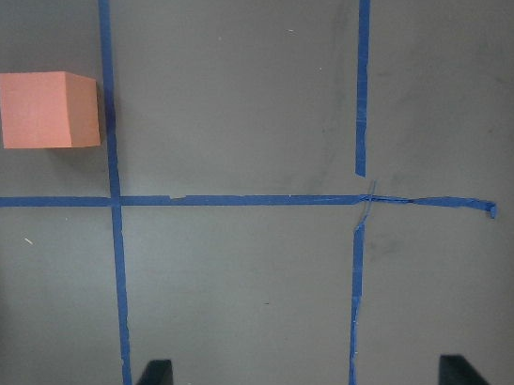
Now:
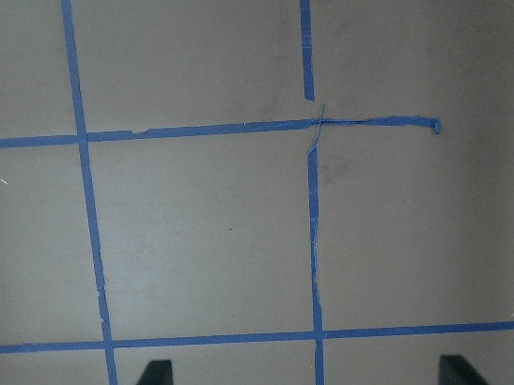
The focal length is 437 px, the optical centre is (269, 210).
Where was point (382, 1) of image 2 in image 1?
[445, 78]
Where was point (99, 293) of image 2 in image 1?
[123, 361]
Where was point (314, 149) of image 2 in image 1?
[361, 226]
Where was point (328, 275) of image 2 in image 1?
[367, 356]
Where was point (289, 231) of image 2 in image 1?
[329, 309]
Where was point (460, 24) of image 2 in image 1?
out of view
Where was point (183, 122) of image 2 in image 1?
[225, 191]
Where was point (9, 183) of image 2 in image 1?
[35, 243]
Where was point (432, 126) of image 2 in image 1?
[488, 209]
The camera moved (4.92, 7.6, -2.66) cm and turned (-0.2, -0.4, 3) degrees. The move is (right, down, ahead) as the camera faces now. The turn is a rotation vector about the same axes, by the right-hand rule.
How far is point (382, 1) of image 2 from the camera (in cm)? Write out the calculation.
Match in image 1: (445, 78)
Lens distortion: small
Without the rotation = (445, 78) rotated by (0.2, 0.4, -3) degrees = (442, 67)
Disparity in y = 67 - 1 = 66 px
Pixels from centre = 67 - 210 = -143 px
Depth = (focal length * move down - pixels from centre * move ahead) / disparity = (437 * 7.6 - (-143) * (-2.66)) / 66 = (3321.2 - 380.38) / 66 = 2940.82 / 66 = 44.6 cm
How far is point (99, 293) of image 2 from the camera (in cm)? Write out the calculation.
Match in image 1: (123, 361)
Lens distortion: small
Without the rotation = (123, 361) rotated by (0.2, 0.4, -3) degrees = (135, 366)
Disparity in y = 366 - 293 = 73 px
Pixels from centre = 366 - 210 = 156 px
Depth = (focal length * move down - pixels from centre * move ahead) / disparity = (437 * 7.6 - 156 * (-2.66)) / 73 = (3321.2 - (-414.96)) / 73 = 3736.16 / 73 = 51.2 cm
